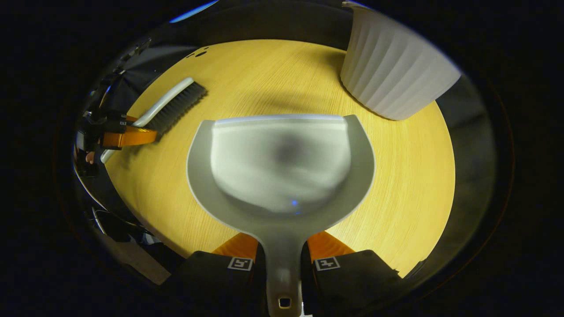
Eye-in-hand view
Looking at this photo, what's the depth of pixel (x=288, y=209)?
A: 150 mm
B: 316 mm
C: 460 mm
D: 218 mm
Answer: A
How much distance separates the camera from pixel (x=378, y=84)?
A: 295 mm
B: 92 mm
C: 135 mm
D: 200 mm
Answer: C
Looking at this photo, what's the depth of pixel (x=256, y=116)?
A: 167 mm
B: 44 mm
C: 86 mm
D: 327 mm
Answer: A
